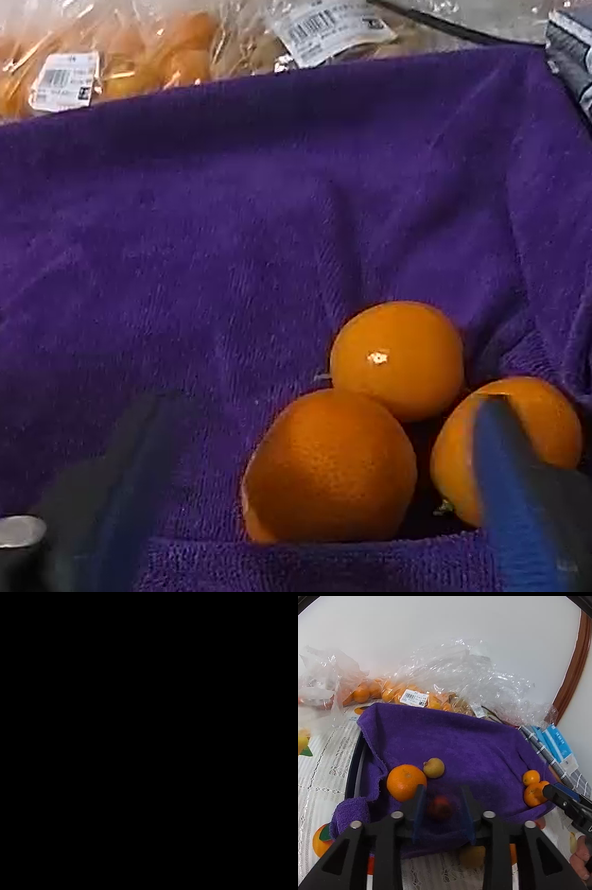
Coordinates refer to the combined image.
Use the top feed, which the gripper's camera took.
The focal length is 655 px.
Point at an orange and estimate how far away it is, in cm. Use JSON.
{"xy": [331, 467], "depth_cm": 12.9}
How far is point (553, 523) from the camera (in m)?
0.075
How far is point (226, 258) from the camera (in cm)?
23.7
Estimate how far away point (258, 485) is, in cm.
13.3
